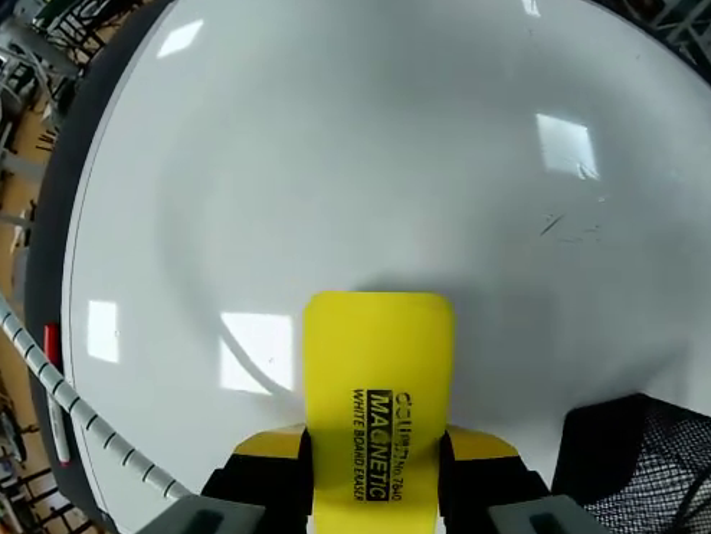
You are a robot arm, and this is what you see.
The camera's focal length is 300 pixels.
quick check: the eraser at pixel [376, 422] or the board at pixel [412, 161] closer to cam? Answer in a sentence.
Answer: Looking at the eraser at pixel [376, 422] and the board at pixel [412, 161], what sits nearer the lens is the eraser.
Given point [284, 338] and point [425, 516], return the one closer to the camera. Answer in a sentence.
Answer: In this photo, of point [284, 338] and point [425, 516], the one closer to the camera is point [425, 516].
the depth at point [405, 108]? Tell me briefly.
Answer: The camera is separated from point [405, 108] by 6.0 inches.
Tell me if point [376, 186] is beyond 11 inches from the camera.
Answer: no
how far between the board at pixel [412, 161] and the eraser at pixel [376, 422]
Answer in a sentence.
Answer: Going straight from the board at pixel [412, 161] to the eraser at pixel [376, 422] covers 4.8 inches.
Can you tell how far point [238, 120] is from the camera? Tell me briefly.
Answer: Point [238, 120] is at a depth of 6.3 inches.
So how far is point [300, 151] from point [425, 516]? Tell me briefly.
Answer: As the crow flies, point [300, 151] to point [425, 516] is 6.9 inches.
